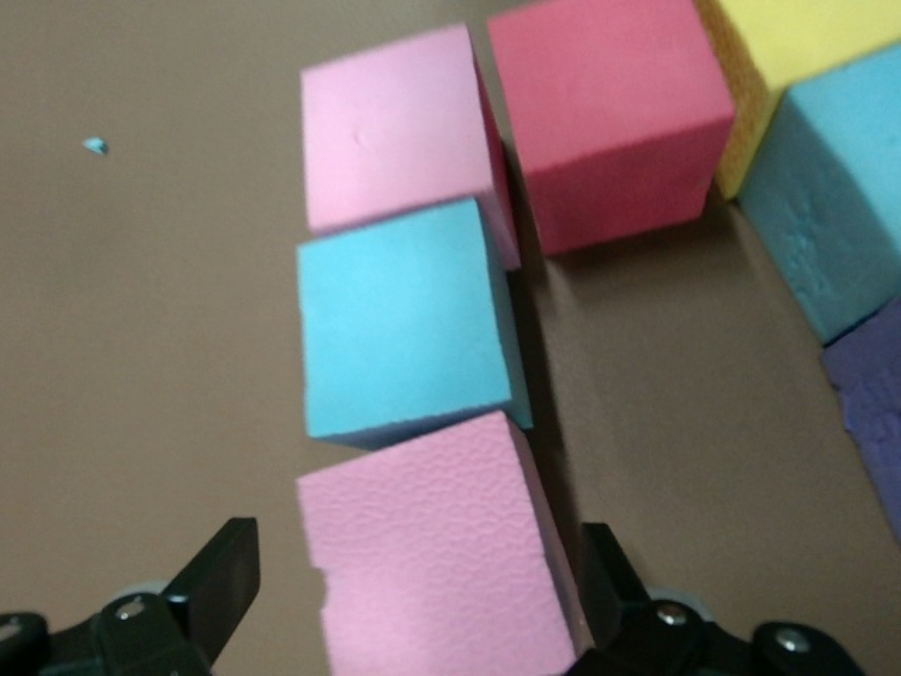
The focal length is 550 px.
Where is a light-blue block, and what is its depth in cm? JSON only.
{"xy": [821, 193], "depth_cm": 14.9}
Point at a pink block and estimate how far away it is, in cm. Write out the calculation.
Position in the image: (617, 92)
Edges: (514, 136), (726, 84)
Apparent span = √((726 - 514)² + (136 - 84)²) = 218 px
Physical span ≈ 5.9 cm
Depth = focal length × physical span / apparent span = 550 × 5.9 / 218 = 14.9 cm
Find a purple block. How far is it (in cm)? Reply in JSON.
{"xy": [862, 362], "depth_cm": 15.5}
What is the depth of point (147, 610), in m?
0.10
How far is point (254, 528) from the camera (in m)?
0.15
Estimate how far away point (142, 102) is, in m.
0.29
